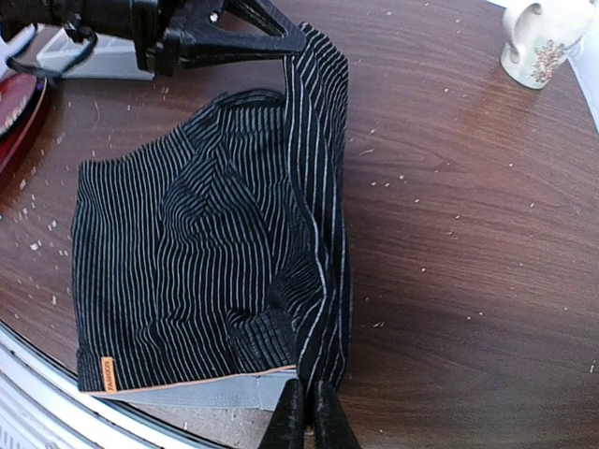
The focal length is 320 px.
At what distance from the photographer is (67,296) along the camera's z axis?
0.239 m

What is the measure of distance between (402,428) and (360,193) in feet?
0.636

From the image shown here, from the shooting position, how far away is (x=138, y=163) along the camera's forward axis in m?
0.279

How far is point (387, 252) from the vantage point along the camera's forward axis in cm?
24.7

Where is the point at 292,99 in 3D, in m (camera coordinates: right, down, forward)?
(-0.007, -0.078, 0.192)

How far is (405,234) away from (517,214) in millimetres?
119

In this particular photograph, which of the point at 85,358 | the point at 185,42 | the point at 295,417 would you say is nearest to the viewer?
the point at 295,417

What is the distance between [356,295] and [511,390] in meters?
0.157

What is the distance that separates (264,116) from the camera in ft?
0.948

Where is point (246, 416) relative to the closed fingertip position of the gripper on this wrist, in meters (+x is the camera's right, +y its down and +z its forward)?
(-0.043, 0.088, 0.109)

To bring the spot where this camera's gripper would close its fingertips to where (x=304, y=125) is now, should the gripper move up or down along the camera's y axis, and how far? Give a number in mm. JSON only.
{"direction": "up", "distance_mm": 114}

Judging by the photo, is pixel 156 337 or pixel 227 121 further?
pixel 227 121

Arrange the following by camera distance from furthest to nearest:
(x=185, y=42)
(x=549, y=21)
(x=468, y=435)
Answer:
(x=549, y=21) → (x=468, y=435) → (x=185, y=42)

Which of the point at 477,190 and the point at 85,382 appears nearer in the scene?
the point at 85,382

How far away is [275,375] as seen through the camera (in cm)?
20.2

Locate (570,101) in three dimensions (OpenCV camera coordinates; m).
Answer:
(0.378, -0.171, 0.318)

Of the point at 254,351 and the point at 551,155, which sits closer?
the point at 254,351

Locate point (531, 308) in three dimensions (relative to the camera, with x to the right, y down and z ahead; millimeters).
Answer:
(197, 74, 220)

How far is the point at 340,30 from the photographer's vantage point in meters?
0.366

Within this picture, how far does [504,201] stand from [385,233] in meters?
0.128

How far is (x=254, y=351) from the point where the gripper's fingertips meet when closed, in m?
0.128

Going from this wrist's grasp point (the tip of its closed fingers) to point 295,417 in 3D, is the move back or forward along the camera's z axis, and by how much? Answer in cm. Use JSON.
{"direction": "back", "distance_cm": 2.3}

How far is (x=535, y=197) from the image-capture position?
26.1 centimetres

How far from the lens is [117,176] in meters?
0.273

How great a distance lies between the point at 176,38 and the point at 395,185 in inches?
8.18

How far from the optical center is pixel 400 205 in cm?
26.3

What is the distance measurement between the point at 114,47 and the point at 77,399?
405 millimetres
